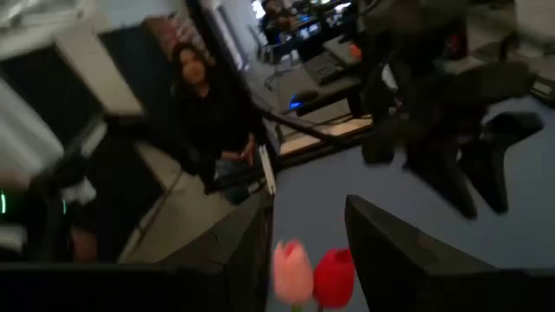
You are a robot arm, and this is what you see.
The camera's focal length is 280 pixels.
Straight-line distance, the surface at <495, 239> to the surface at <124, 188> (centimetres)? 305.8 cm
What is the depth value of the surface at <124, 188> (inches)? 111.6 in
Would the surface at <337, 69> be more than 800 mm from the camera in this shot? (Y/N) Y
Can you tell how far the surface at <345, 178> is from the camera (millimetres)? 772 mm
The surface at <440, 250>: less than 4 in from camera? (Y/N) Y
